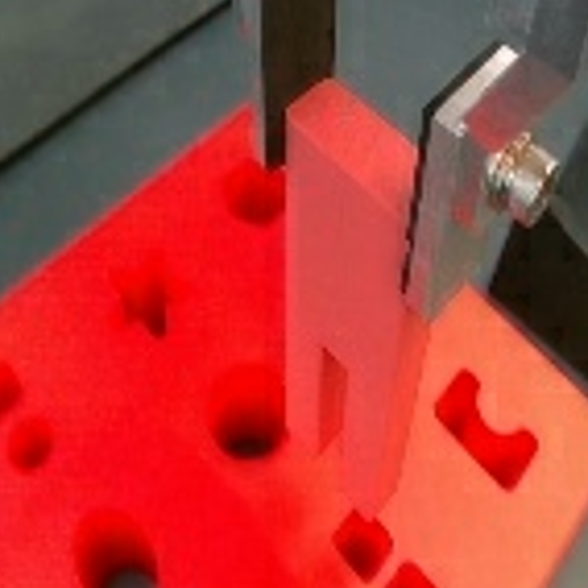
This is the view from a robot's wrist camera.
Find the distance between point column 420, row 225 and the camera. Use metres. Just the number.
0.125
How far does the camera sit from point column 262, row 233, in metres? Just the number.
0.314
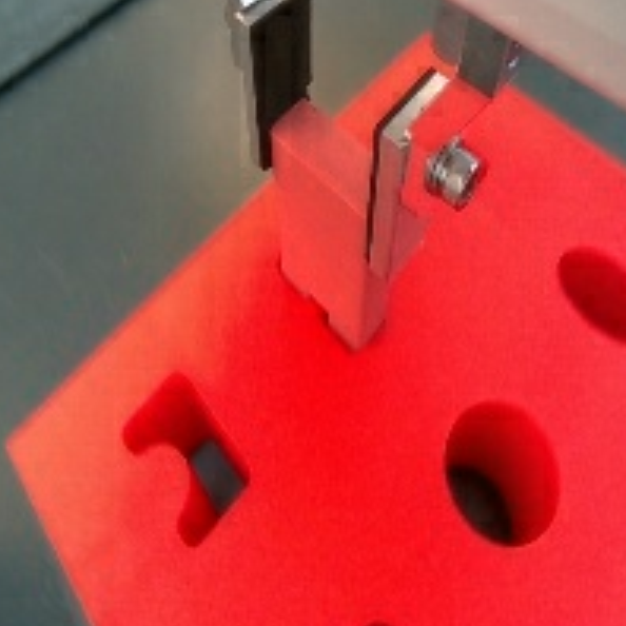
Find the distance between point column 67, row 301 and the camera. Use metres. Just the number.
0.243
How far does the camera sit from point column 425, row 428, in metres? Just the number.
0.162
